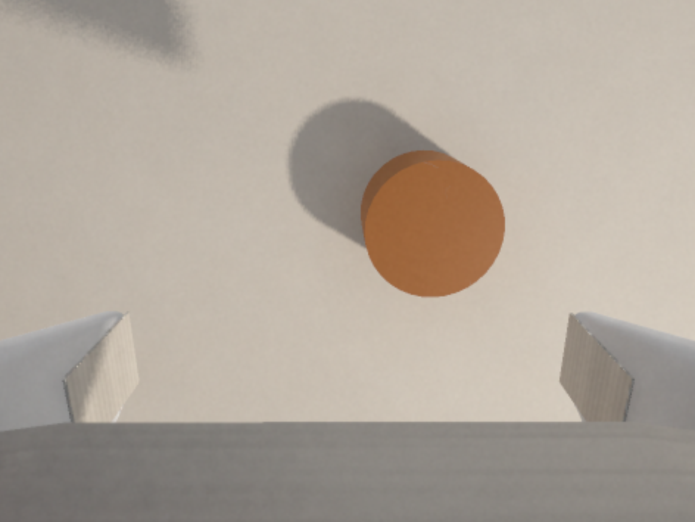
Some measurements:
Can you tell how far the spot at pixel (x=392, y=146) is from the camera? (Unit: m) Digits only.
0.208

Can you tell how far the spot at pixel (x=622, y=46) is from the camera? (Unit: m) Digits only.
0.199

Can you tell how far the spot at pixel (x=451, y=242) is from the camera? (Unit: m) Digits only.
0.188

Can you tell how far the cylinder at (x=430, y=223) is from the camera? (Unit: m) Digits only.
0.186

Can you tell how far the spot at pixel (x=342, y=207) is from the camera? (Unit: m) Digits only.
0.215

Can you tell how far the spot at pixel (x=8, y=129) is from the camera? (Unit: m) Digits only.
0.203

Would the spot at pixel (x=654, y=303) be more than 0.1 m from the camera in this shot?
yes

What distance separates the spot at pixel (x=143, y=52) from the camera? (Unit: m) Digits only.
0.196

